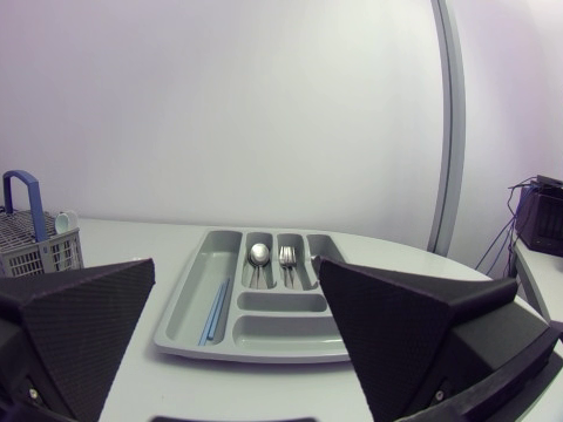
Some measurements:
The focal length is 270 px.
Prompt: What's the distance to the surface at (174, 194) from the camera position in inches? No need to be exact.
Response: 30 inches

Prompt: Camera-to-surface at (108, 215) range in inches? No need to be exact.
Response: 29 inches

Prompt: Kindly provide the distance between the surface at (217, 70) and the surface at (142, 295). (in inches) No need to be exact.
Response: 30 inches

